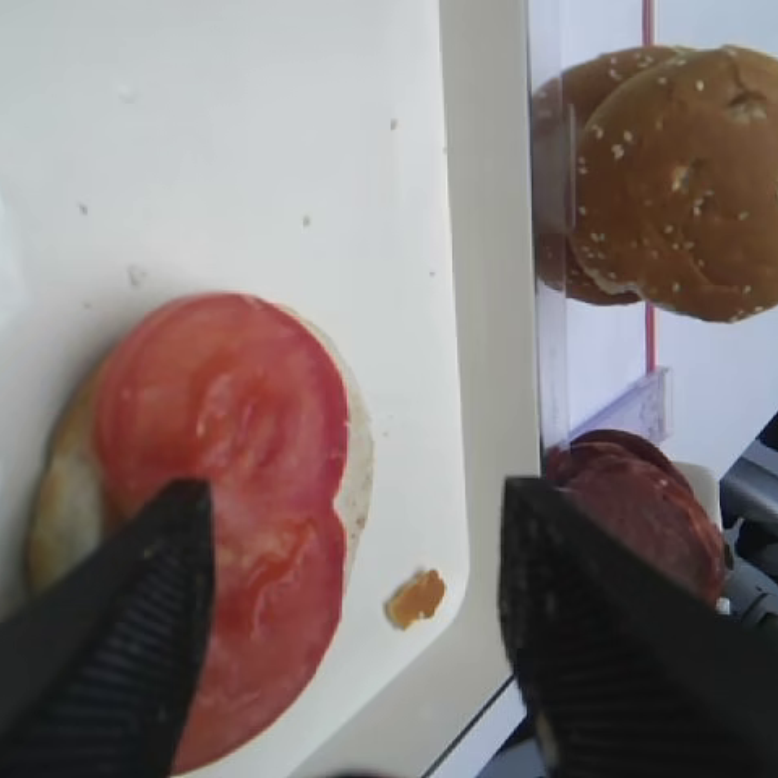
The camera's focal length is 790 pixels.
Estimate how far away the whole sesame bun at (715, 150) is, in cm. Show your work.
Real size ~ 8.0 cm
Edges: (704, 318), (723, 48)
Apparent size = sqrt((723 - 704)**2 + (318 - 48)**2) = 271 px
Depth = focal length * real size / apparent size = 790 * 8.0 / 271 = 23.3 cm
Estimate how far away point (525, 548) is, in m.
0.10
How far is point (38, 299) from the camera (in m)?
0.14
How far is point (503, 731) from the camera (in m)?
0.30
